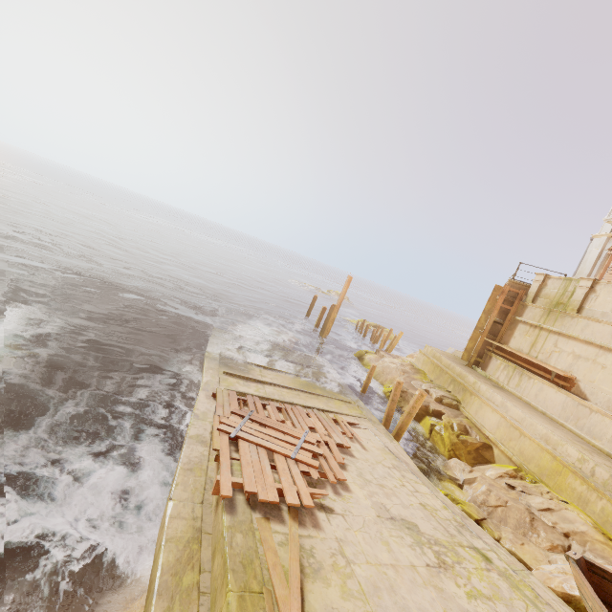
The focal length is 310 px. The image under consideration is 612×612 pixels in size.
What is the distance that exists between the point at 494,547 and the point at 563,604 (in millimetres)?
1207

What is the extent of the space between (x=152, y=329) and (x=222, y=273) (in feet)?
89.2

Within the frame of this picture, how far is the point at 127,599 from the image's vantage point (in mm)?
4543

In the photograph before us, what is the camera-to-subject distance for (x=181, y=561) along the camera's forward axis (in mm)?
4539

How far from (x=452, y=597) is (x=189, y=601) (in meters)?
3.90

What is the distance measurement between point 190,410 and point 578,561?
371 inches

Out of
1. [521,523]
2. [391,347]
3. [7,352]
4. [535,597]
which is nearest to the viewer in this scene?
[535,597]

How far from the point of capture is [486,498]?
8828 mm

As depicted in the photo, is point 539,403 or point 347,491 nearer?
point 347,491

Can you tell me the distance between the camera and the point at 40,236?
83.9 ft

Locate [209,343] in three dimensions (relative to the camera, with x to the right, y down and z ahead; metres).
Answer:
(-4.52, 1.78, 14.41)

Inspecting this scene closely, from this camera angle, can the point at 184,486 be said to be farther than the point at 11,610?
Yes

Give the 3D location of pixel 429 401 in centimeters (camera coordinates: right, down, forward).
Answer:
(568, 437, 1405)

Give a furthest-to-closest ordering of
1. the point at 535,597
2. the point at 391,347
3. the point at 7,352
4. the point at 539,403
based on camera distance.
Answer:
the point at 391,347
the point at 539,403
the point at 7,352
the point at 535,597

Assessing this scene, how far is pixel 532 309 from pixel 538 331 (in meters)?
1.28

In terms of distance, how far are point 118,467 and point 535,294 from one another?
704 inches

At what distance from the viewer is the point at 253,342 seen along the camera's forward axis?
56.5ft

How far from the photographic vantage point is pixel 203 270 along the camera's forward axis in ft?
127

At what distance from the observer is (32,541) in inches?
204

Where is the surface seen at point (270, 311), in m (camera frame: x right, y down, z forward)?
(-3.52, 0.52, 30.05)

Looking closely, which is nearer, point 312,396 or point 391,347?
point 312,396

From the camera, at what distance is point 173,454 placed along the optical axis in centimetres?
797

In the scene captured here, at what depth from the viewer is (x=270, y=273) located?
66.2m
